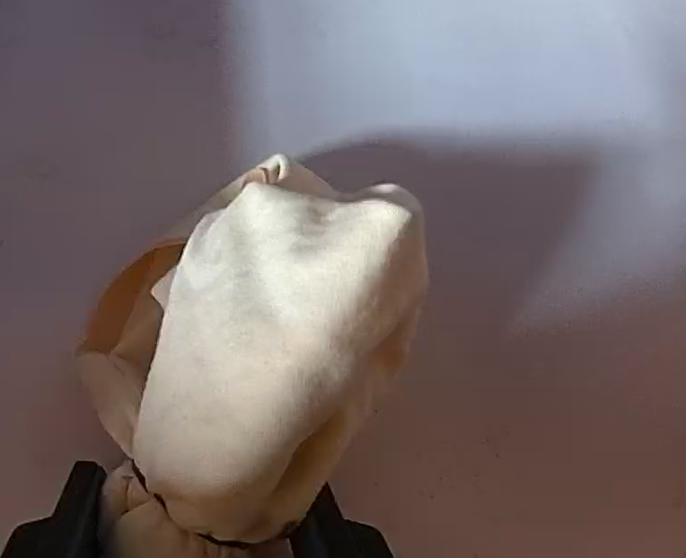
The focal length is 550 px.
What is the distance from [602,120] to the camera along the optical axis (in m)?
0.211

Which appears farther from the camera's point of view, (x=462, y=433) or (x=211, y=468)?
(x=462, y=433)

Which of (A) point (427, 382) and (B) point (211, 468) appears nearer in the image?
(B) point (211, 468)

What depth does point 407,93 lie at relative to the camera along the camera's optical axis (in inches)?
7.47

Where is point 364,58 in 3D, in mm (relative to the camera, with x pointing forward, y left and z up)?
(188, -11, 78)

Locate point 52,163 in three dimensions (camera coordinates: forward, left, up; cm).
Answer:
(15.8, 9.1, 3.9)

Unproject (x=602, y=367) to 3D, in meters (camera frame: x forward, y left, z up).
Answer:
(0.193, -0.101, -0.030)

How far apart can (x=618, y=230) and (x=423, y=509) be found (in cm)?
13.1

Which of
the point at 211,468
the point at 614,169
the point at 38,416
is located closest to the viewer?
the point at 211,468

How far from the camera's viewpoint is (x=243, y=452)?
88 millimetres

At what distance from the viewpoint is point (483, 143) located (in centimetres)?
19.4

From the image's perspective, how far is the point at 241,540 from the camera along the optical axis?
0.301ft

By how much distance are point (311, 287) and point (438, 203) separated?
103mm

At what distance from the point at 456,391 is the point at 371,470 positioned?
1.49 inches

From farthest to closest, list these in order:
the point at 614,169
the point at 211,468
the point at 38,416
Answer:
the point at 614,169
the point at 38,416
the point at 211,468

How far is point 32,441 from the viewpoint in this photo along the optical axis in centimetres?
14.4

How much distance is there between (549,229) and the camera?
0.641 ft

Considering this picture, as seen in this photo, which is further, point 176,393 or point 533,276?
point 533,276

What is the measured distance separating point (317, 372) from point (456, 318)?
0.329 feet

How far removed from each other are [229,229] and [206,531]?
56mm

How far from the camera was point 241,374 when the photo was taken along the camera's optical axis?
3.59 inches

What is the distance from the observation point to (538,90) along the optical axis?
205 mm
